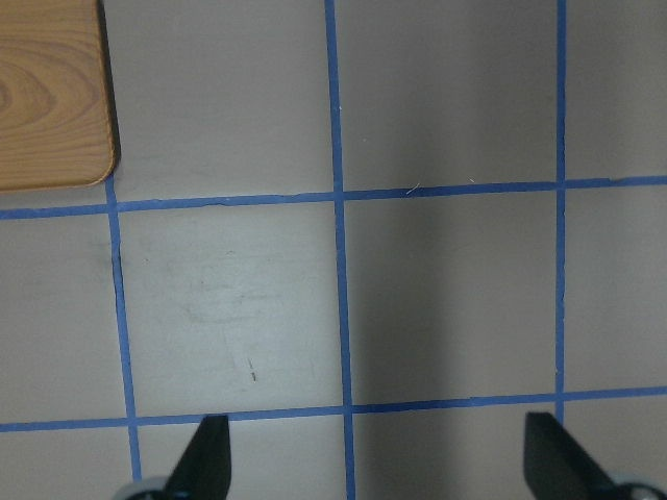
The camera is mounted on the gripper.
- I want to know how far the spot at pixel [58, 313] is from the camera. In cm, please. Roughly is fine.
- 52 centimeters
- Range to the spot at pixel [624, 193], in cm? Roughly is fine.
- 52 centimeters
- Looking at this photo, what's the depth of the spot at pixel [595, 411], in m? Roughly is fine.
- 0.55 meters
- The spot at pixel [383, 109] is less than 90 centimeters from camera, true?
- Yep
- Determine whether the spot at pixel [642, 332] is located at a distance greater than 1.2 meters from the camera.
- Nope
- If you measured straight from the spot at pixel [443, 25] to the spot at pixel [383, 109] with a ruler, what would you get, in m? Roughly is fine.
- 0.11 meters
